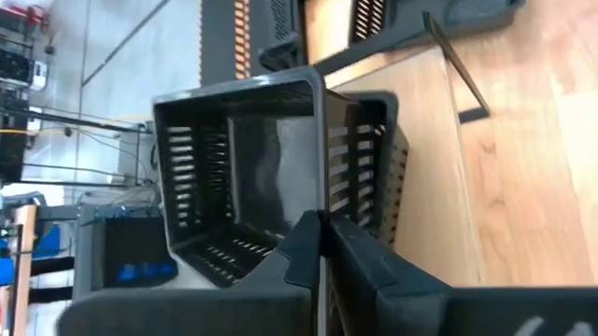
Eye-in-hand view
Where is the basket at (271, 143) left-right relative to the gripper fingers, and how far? The horizontal offset in the image from the tool tip to the basket at (271, 143) is 1.2 in left.
